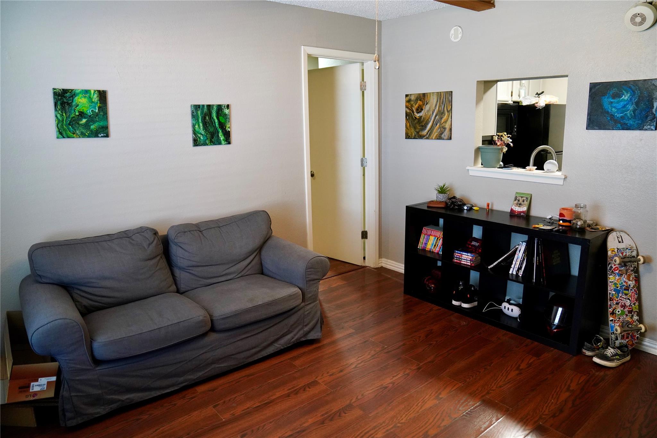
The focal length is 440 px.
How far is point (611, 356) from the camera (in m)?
2.69
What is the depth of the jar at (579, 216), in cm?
288.4
